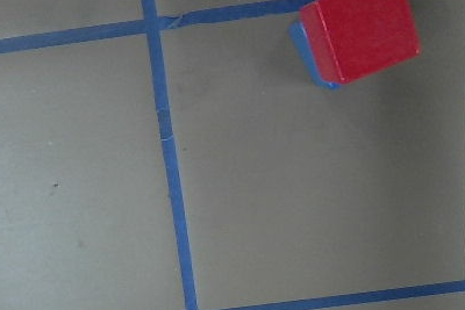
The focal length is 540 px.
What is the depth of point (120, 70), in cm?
40.5
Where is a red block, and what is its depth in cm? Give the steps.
Location: (360, 31)
Endpoints: (311, 48), (410, 10)
Size in pixels = sqrt((410 - 311)^2 + (48 - 10)^2) = 106 px
True size: about 6.1 cm
Distance = focal length * true size / size in pixels = 540 * 6.1 / 106 = 31.1 cm
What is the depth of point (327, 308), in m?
0.460
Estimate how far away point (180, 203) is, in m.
0.434
